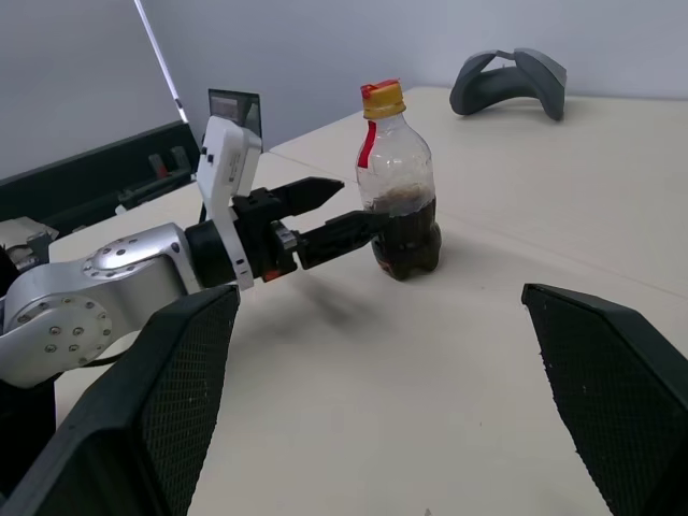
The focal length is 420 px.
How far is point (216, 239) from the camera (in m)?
0.28
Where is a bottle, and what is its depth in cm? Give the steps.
Location: (395, 184)
Edge pixels: (383, 81), (408, 278)
Size in the image = √((408 − 383)² + (278 − 81)²) = 199 px
Actual size ≈ 15.7 cm
Depth = focal length × actual size ÷ size in the image = 420 × 15.7 ÷ 199 = 33.1 cm
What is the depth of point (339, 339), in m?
0.32
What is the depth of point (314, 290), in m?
0.38
